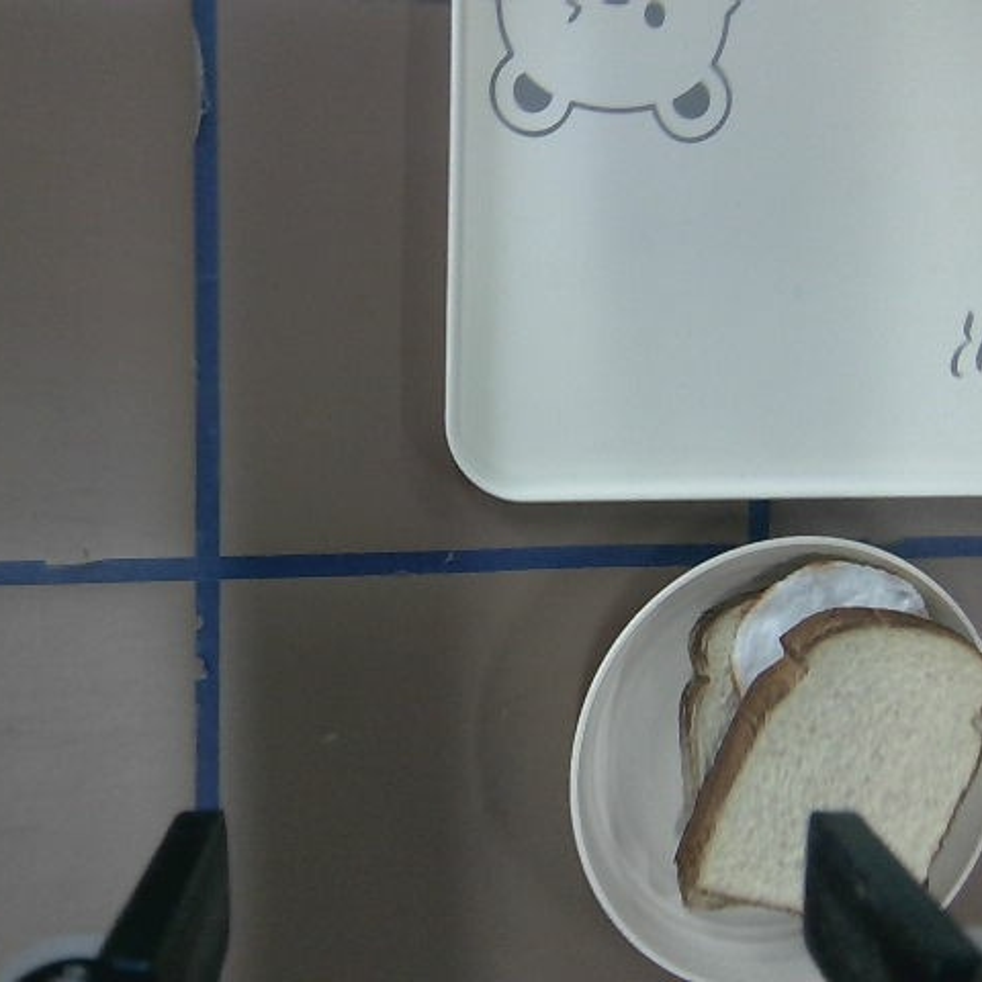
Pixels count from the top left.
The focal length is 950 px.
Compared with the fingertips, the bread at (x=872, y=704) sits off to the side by 16.4 cm right.
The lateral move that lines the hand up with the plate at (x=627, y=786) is 7.0 cm right.
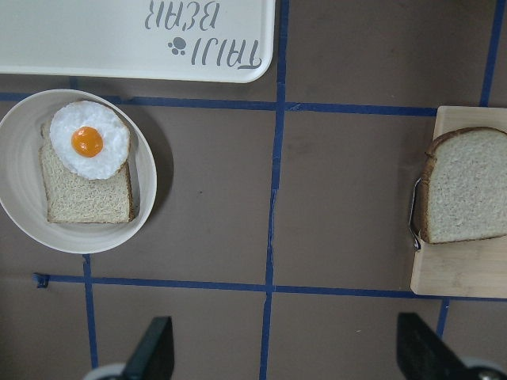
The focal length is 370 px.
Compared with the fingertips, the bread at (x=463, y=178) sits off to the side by 22.8 cm right.
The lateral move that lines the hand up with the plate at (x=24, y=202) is 30.0 cm left.
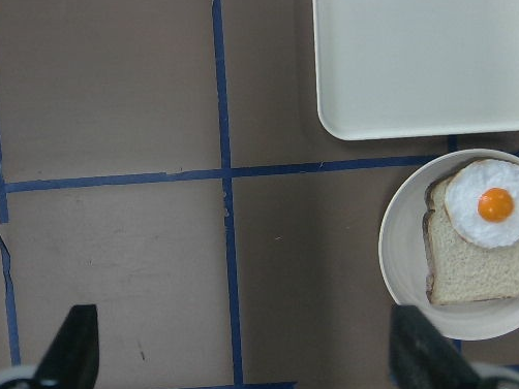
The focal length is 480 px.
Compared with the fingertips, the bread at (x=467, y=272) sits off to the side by 25.7 cm right.
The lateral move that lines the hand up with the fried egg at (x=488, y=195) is 27.1 cm right.
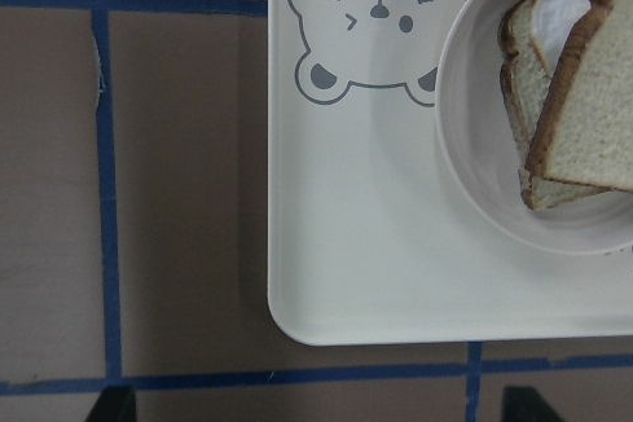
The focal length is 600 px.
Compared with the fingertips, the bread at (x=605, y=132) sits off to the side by 18.5 cm right.
